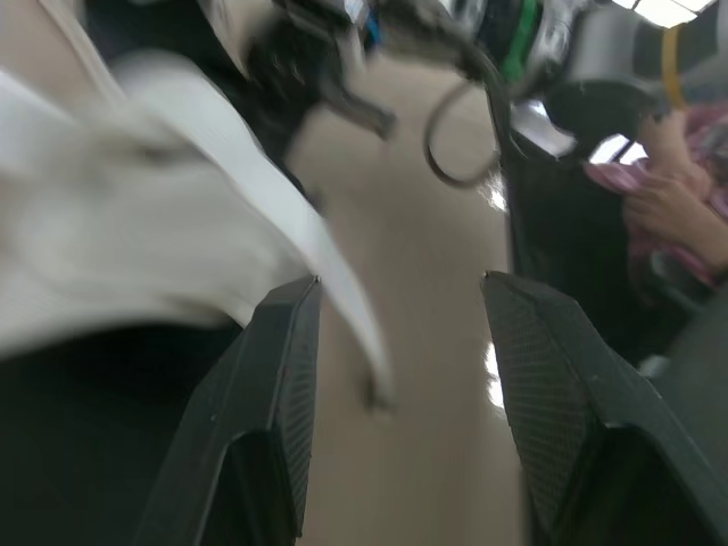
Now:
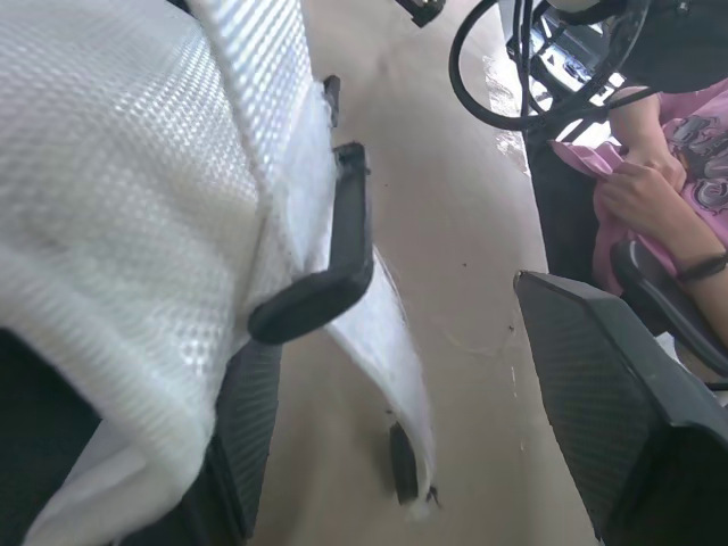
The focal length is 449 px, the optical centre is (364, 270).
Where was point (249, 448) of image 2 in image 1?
on the gripper
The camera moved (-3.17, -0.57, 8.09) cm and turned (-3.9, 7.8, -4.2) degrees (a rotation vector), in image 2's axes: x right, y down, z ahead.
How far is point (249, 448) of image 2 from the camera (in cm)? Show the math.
In image 1: it moves with the camera, so can't triangulate
Estimated depth ≈ 7.0 cm
